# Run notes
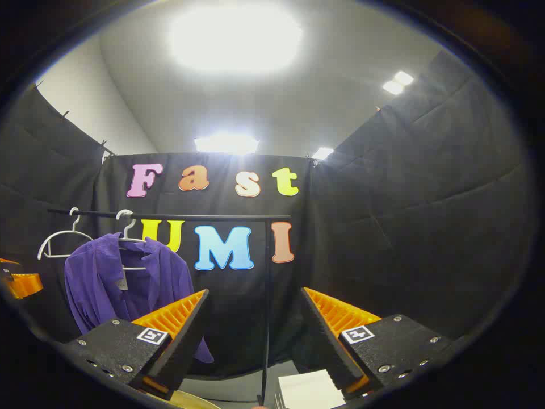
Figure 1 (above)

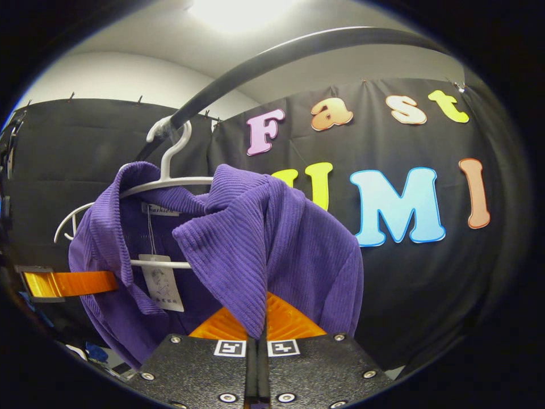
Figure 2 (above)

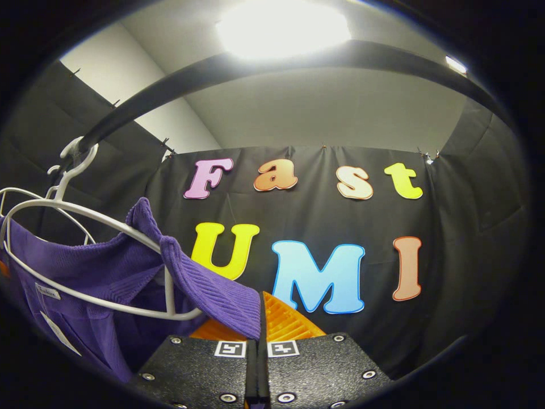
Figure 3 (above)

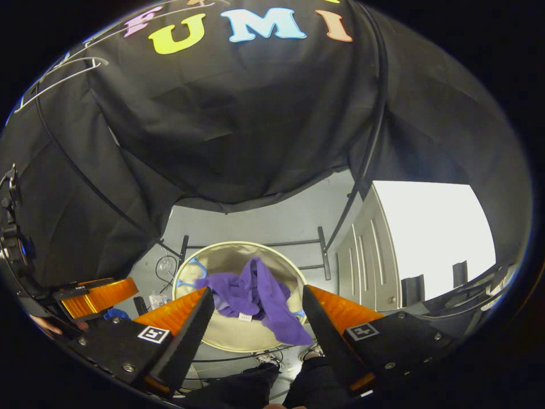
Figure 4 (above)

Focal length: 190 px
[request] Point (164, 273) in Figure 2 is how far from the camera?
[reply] It's roughly 17 centimetres from the lens.
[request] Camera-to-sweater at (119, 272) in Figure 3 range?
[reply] Depth: 12 centimetres.
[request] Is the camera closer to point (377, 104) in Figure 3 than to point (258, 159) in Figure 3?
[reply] No.
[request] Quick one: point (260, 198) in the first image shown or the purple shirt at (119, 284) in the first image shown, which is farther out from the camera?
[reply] Point (260, 198) in the first image shown sits farther back.
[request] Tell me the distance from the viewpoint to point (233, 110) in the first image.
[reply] About 238 centimetres from the camera.
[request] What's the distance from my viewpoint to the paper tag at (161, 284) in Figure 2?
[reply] About 17 centimetres.
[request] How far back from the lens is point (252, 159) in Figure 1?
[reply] About 143 centimetres.
